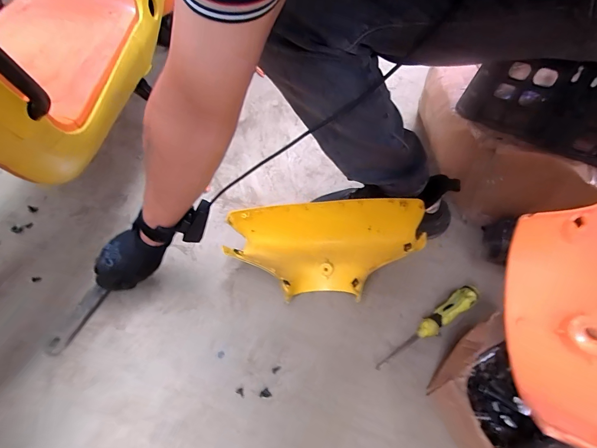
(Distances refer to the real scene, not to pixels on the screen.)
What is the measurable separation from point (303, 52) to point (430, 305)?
1.414ft

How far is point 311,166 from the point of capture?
0.728 metres

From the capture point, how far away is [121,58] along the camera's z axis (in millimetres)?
596

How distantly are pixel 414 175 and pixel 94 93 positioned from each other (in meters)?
0.532

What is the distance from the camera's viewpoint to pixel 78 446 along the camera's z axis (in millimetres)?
429

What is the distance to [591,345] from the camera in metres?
0.174

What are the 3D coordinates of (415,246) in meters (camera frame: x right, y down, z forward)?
(0.165, 0.032, 0.447)

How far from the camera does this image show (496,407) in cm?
42.0

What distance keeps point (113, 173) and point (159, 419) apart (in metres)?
0.579

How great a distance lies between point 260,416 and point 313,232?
0.293 meters

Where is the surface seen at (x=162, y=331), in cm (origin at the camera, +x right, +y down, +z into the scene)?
(-22.6, 17.7, 52.3)

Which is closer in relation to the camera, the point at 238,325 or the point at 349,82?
the point at 349,82

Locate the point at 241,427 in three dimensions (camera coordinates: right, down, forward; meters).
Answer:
(-0.078, 0.276, 0.429)

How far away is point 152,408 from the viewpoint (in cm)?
45.4

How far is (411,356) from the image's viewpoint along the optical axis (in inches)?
18.57

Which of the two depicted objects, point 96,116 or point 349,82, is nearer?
point 349,82

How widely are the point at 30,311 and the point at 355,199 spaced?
1.938ft

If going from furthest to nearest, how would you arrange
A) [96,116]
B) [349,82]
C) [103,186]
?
[103,186]
[96,116]
[349,82]

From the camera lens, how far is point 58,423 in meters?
0.448

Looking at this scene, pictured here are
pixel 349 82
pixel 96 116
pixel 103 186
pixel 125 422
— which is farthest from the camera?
pixel 103 186

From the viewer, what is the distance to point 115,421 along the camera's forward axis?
44.7cm

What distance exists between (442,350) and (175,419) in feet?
1.313

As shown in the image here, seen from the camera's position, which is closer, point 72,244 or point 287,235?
point 287,235
